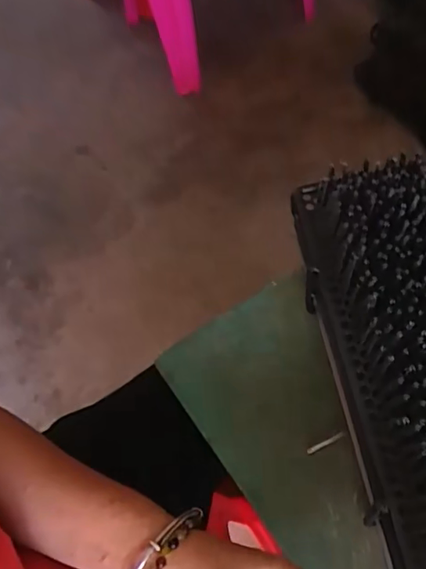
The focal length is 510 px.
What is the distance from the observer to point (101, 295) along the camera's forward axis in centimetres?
135.4

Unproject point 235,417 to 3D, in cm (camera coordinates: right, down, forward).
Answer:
(2.2, 12.5, 46.4)

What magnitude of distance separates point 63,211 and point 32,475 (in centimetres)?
139.9

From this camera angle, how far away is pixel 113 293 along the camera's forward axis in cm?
134.8

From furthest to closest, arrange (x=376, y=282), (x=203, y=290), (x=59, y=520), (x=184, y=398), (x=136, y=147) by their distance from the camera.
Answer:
(x=136, y=147) → (x=203, y=290) → (x=184, y=398) → (x=376, y=282) → (x=59, y=520)

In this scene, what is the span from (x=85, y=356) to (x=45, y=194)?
0.623m

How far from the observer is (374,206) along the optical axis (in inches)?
16.27

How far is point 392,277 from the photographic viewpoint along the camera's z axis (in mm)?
373

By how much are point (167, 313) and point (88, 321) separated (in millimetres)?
210

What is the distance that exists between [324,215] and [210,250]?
0.855 m

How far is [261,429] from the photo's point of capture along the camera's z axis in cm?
45.1

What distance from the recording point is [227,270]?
127.5 cm

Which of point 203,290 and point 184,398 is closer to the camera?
point 184,398

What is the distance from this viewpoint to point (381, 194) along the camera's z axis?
42.0 cm

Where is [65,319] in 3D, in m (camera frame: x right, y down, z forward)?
(-0.351, 0.099, 1.347)

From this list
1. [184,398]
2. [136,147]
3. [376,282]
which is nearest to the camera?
[376,282]

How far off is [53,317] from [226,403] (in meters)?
0.968

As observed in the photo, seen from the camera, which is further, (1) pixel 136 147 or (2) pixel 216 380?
(1) pixel 136 147

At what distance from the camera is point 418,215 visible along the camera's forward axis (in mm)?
406

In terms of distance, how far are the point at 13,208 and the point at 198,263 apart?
67.0cm

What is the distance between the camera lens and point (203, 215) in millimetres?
1442

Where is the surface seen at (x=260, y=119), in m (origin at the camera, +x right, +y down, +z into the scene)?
(0.155, -0.473, 1.601)

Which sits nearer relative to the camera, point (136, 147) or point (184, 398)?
point (184, 398)
